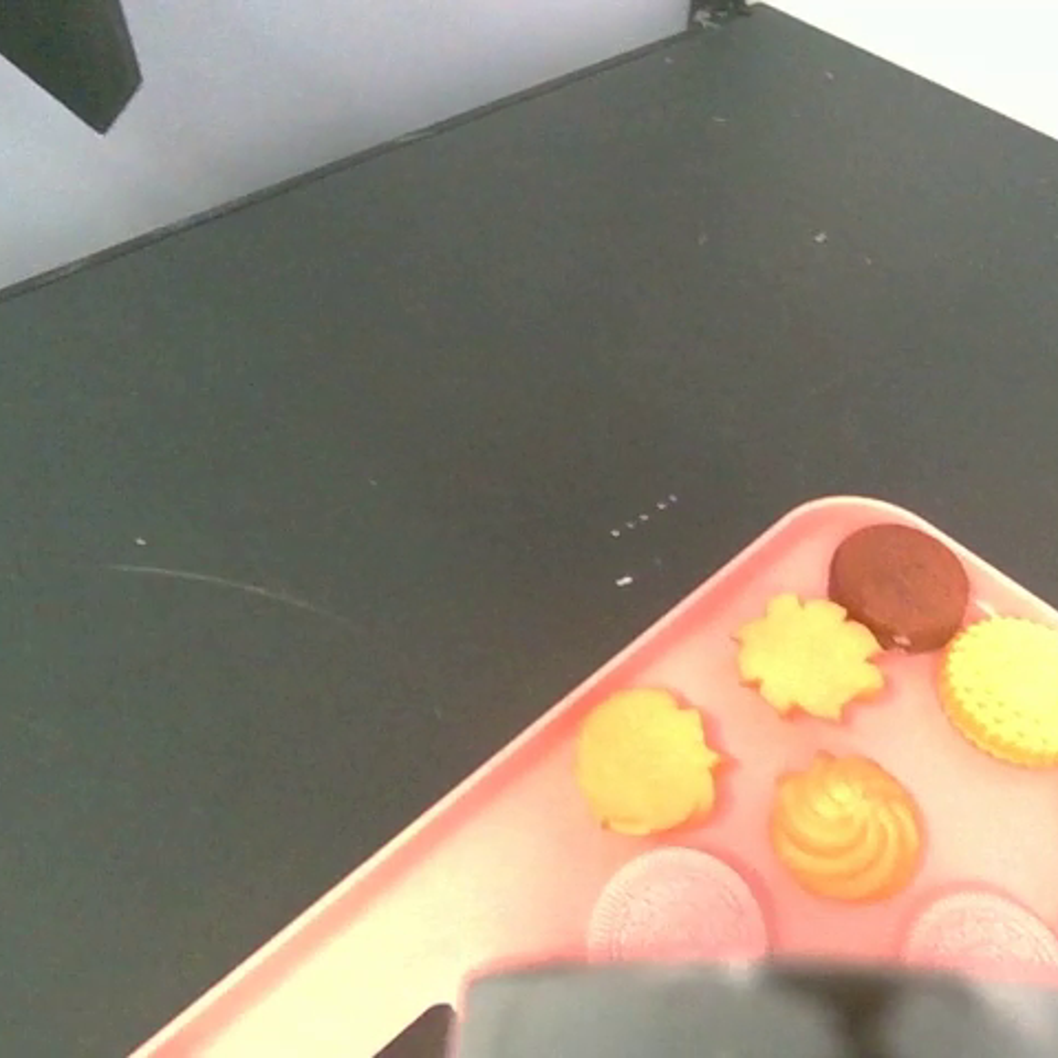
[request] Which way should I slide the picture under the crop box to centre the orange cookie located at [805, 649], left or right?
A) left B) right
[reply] A)
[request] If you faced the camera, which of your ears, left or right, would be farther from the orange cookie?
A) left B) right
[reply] B)
